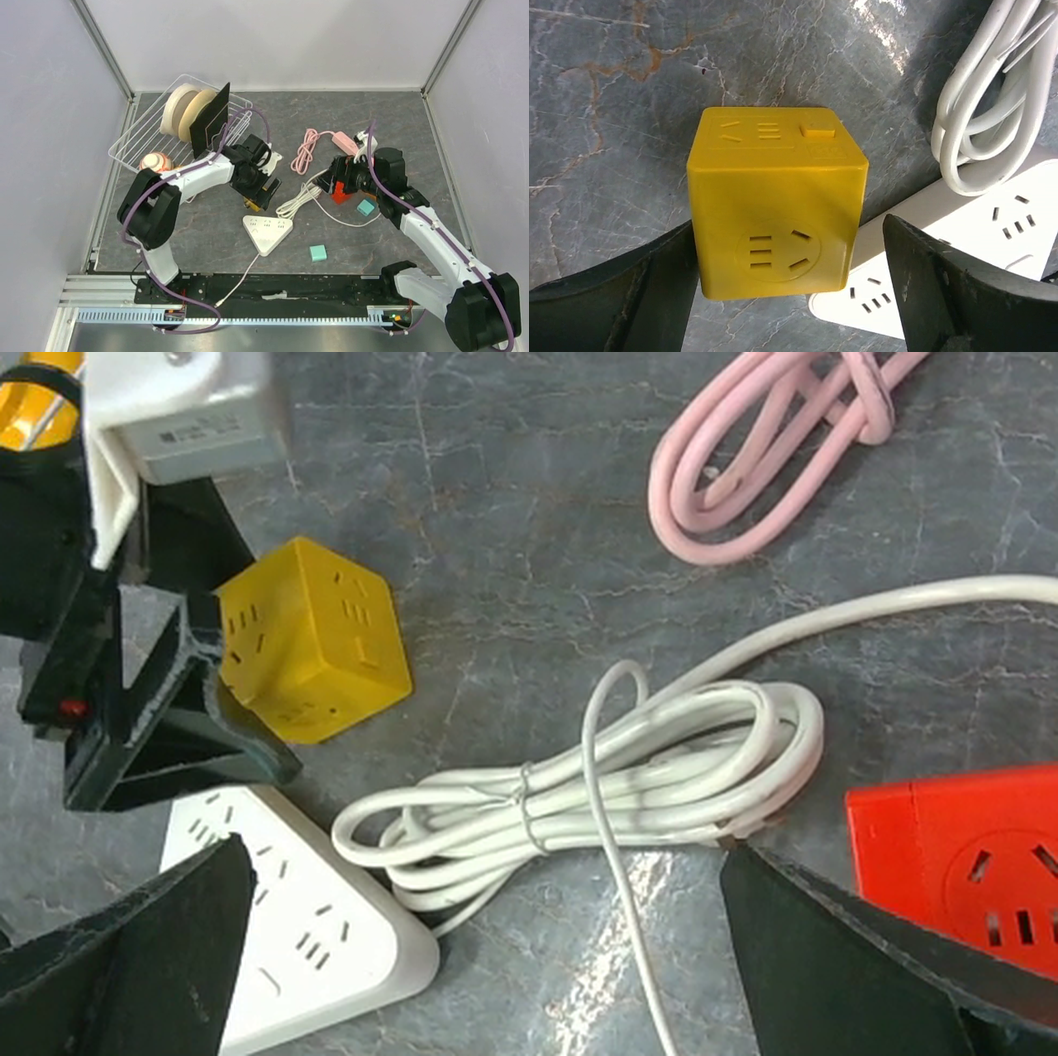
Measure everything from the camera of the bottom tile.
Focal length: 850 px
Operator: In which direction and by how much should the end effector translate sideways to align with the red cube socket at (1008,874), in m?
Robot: 0.118 metres right
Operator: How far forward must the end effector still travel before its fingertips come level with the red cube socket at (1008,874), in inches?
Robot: 0.8 inches
